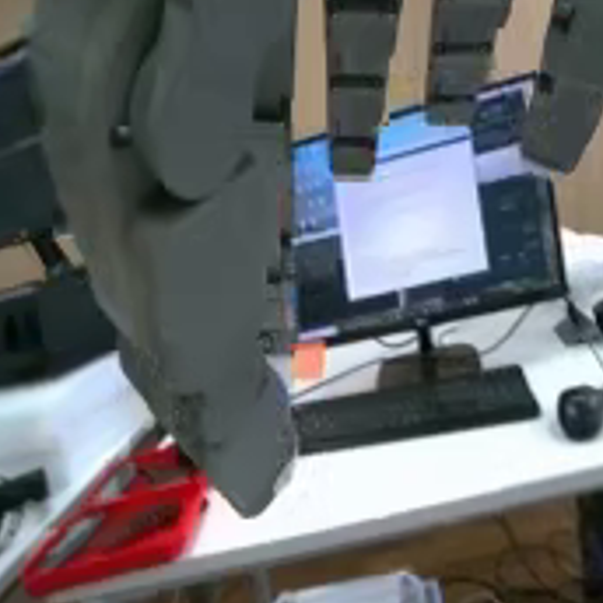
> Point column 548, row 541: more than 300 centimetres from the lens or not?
no
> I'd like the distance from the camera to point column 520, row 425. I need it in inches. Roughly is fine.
27
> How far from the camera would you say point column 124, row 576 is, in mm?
610
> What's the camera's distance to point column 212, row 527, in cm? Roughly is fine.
65
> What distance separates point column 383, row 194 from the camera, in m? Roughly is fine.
0.94
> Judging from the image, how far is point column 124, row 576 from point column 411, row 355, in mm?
633
